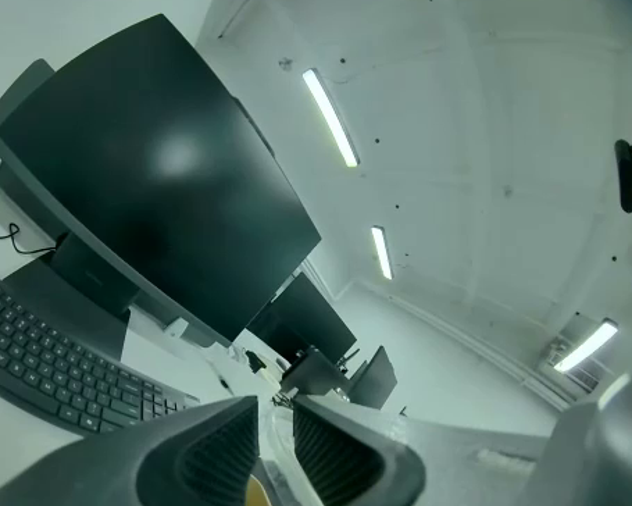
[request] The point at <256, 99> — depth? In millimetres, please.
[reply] 2608
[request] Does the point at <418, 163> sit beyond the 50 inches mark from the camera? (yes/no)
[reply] yes
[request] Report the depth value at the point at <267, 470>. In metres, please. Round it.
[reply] 0.26
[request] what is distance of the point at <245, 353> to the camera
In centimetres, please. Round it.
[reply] 66
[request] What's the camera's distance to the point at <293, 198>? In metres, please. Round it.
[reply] 0.41
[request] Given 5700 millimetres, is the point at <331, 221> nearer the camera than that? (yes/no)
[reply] yes
